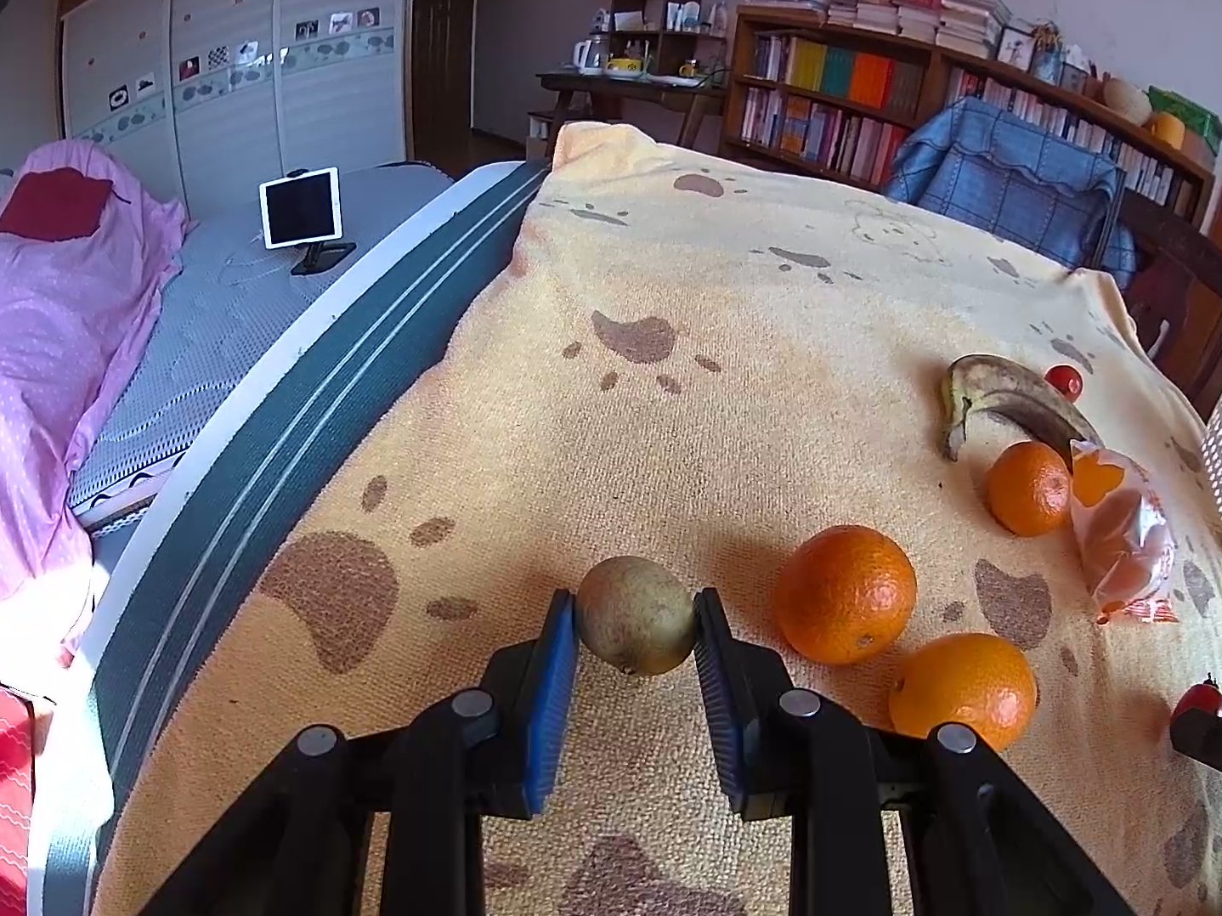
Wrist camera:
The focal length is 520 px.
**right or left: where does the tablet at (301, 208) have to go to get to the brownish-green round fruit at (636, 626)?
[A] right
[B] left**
A

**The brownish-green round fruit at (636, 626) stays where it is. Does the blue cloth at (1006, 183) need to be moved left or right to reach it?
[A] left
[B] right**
A

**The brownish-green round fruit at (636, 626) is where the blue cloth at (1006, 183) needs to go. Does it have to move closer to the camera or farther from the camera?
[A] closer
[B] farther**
A

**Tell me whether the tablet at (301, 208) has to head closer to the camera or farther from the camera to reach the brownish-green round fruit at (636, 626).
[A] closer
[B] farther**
A

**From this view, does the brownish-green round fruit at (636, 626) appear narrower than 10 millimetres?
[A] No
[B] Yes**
A

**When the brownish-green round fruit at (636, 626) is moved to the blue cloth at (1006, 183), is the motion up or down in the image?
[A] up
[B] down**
A

